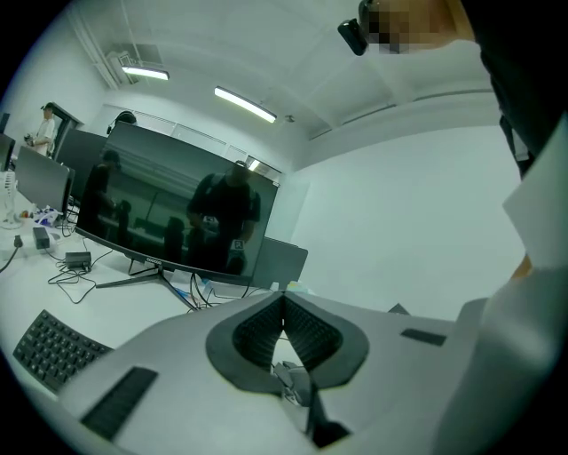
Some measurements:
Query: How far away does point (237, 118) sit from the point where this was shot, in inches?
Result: approximately 91.4 in
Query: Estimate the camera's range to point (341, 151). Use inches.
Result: approximately 84.9 in
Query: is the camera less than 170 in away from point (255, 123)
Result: yes
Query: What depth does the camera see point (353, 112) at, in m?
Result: approximately 1.897 m
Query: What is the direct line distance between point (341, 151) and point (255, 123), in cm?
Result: approximately 194.8 cm
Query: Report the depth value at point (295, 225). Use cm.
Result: approximately 238.1 cm
